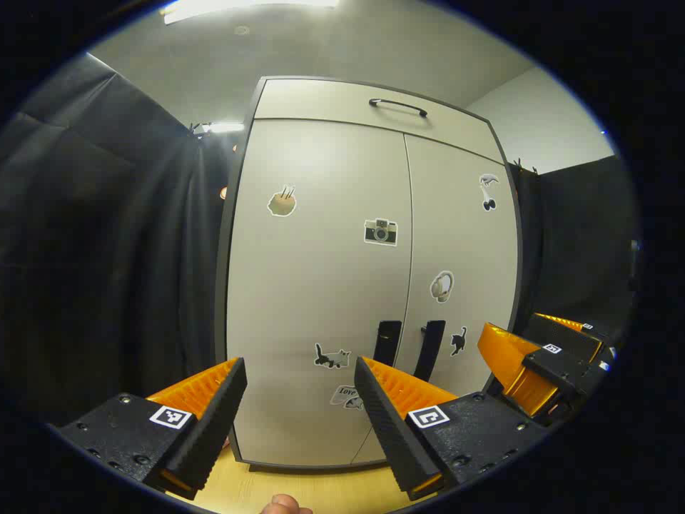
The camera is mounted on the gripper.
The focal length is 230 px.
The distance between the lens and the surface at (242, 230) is 279 millimeters.
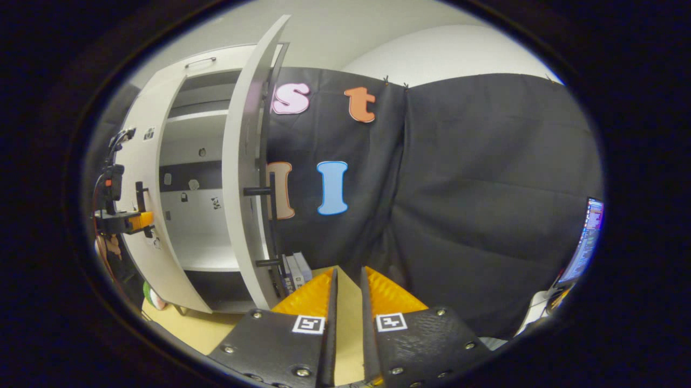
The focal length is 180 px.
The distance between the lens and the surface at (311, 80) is 440 millimeters.
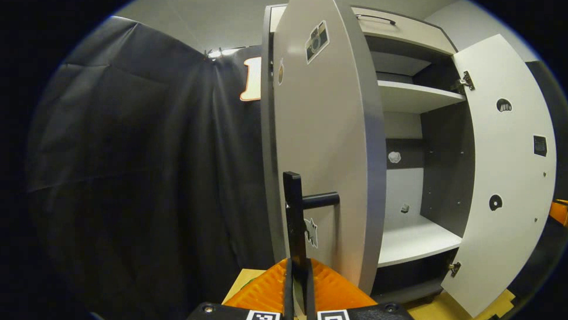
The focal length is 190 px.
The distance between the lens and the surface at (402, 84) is 304 millimeters.
